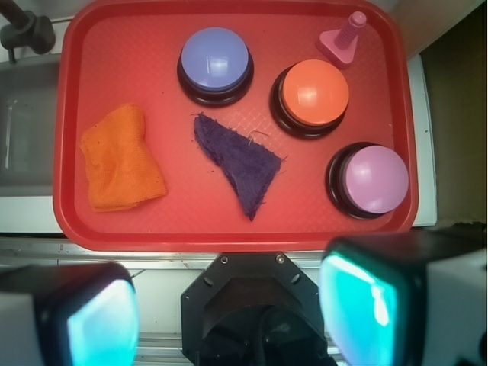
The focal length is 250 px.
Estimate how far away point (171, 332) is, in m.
0.275
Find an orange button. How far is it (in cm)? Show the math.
Position in the image: (316, 91)
Opposite edges: (282, 92), (348, 92)
Size in the image = 348 − 282 = 66 px
Physical size ≈ 7.2 cm
Distance = focal length × physical size ÷ size in the image = 250 × 7.2 ÷ 66 = 27.3 cm
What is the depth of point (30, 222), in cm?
27.6
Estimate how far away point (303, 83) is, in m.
0.259
